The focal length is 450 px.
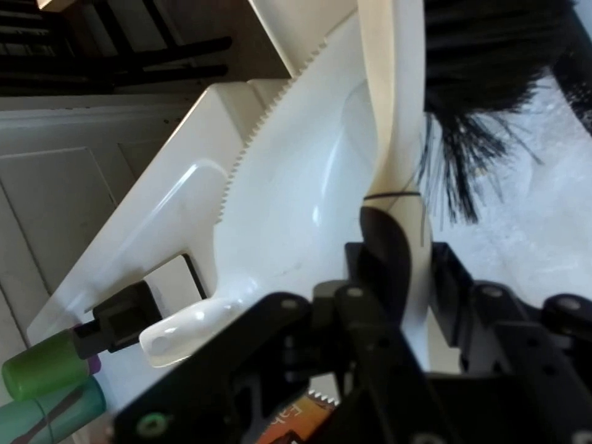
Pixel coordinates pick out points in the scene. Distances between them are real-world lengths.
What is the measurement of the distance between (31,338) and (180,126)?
0.663 m

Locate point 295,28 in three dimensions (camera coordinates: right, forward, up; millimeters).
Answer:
(0, 287, 123)

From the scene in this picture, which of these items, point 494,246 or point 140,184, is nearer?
point 494,246

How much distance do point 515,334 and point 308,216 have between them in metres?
0.197

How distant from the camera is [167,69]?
1.449m

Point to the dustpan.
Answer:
[285,203]

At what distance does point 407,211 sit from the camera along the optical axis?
14.9 centimetres

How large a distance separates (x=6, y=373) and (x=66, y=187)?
2.405ft

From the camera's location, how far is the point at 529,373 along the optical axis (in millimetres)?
86

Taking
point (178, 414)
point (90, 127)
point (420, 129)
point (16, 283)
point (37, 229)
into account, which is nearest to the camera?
point (178, 414)

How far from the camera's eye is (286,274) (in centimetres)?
28.5

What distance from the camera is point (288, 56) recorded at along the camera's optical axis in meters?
0.294

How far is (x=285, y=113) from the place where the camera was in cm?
23.6

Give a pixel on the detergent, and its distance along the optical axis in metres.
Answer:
[575,235], 0.201 metres

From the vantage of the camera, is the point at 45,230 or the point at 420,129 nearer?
the point at 420,129

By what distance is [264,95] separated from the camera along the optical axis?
36.9cm

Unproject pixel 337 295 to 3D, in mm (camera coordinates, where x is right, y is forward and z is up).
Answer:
(11, 124, -20)

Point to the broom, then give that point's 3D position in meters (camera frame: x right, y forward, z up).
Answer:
(399, 105), at (0.033, 0.145, 0.038)

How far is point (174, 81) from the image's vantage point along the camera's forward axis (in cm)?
149.6

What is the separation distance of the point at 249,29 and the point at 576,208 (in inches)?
55.47
